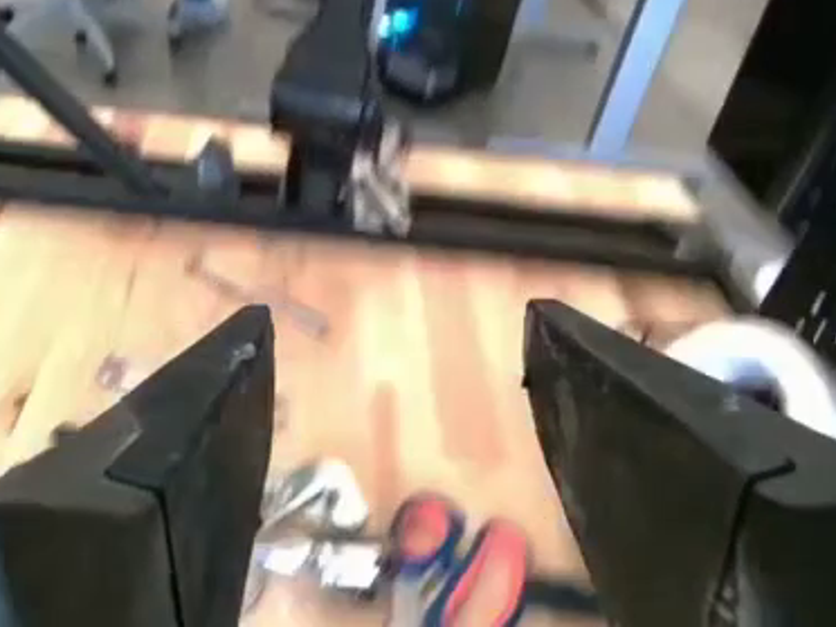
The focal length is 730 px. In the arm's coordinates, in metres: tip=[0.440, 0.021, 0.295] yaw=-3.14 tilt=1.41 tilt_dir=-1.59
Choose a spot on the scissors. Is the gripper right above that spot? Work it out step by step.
Scissors: pixel (455, 592)
Where the gripper would land: below the picture
Error right in the picture ≈ 0.097 m
Error up in the picture ≈ 0.147 m
Picture right, in the arm's axes = (cos(yaw), sin(yaw)) = (cos(-3.14), sin(-3.14)) = (-1.000, -0.002)
Picture up, in the arm's axes = (-sin(yaw), cos(yaw)) = (0.002, -1.000)
Move = error right × picture right + error up × picture up = 0.097 × (-1.000, -0.002) + 0.147 × (0.002, -1.000) = (-0.097, -0.147) m
Goal = tip + move = (0.440, 0.021) + (-0.097, -0.147) = (0.343, -0.126) m
Length of the move = √((-0.097)² + (-0.147)²) = 0.176 m
Lined up (within 0.02 m)? 0.176 ≥ 0.02, so no
